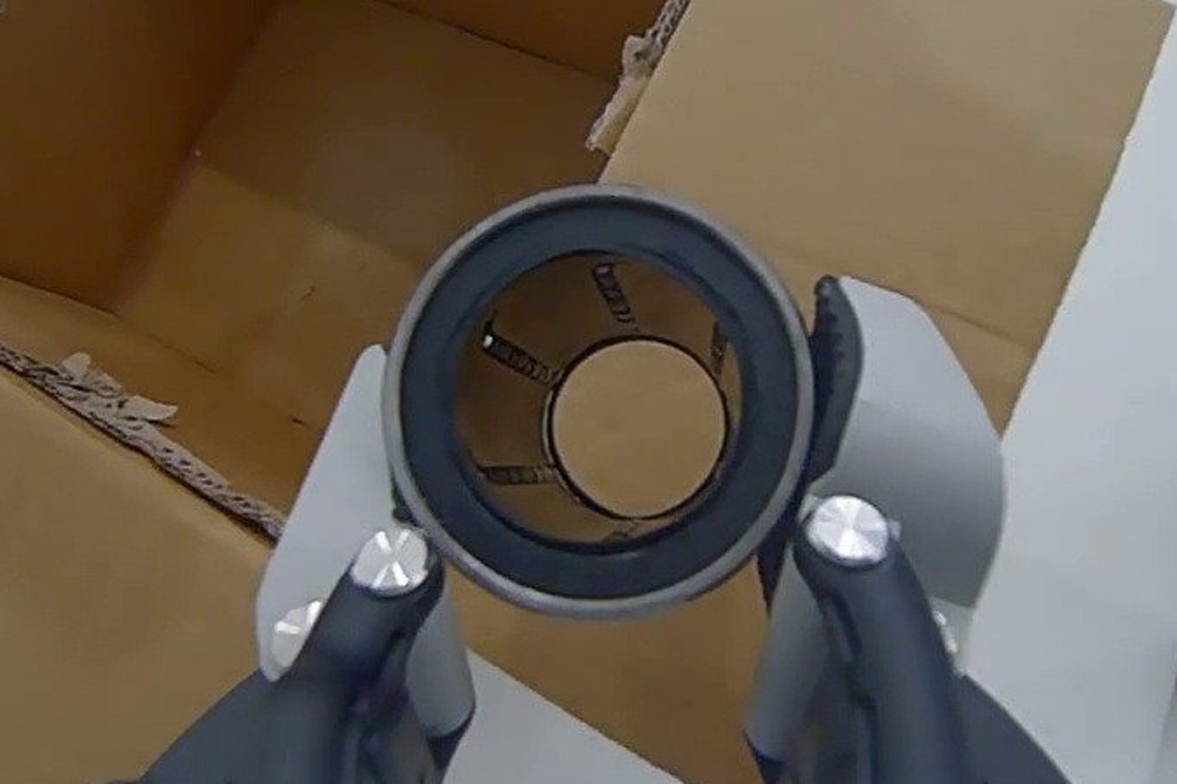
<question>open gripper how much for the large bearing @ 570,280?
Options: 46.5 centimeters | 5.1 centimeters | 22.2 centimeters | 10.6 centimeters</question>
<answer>5.1 centimeters</answer>
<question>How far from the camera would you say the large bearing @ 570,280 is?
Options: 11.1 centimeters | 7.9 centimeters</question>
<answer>11.1 centimeters</answer>
